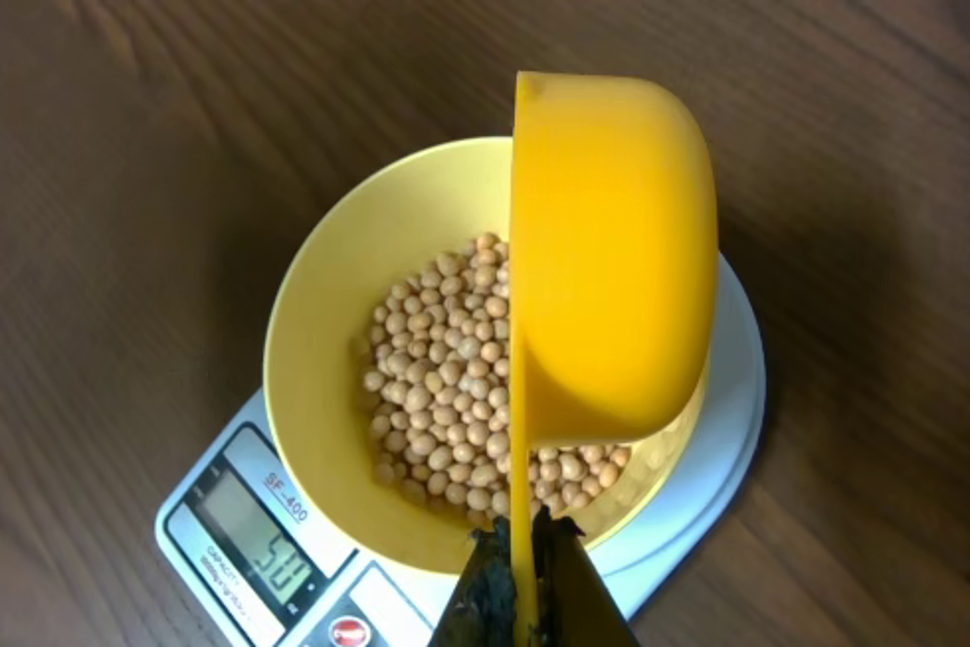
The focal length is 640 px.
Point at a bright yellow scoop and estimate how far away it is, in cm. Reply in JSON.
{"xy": [614, 196], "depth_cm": 8.9}
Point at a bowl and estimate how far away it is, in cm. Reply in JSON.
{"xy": [432, 198], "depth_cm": 19.6}
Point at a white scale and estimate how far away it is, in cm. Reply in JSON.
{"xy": [323, 612], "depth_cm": 22.1}
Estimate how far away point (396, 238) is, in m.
0.203
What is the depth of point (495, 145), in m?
0.179
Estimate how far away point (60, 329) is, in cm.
29.7
